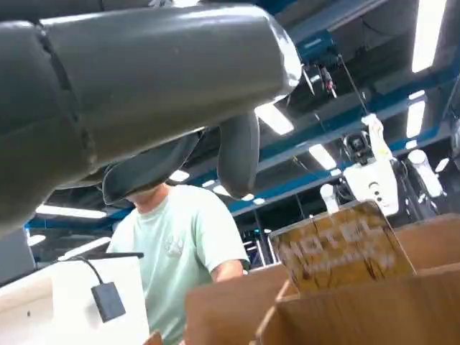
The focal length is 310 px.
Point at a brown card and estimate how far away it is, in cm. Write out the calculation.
Pixel: (342, 248)
Endpoints: (289, 273), (393, 233)
Apparent size = √((393 - 289)² + (273 - 233)²) = 111 px
Physical size ≈ 5.6 cm
Distance from the camera = focal length × physical size / apparent size = 310 × 5.6 / 111 = 15.6 cm
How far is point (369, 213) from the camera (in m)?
0.144
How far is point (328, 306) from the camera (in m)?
0.157
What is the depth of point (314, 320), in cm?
16.0
